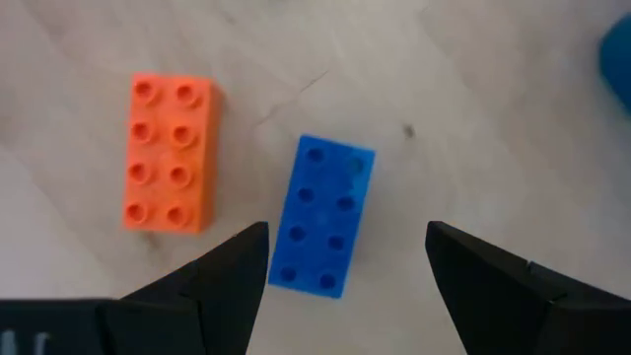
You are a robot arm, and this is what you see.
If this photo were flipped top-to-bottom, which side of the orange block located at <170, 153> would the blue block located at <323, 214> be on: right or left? Right.
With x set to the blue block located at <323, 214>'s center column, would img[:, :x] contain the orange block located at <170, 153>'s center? Yes.
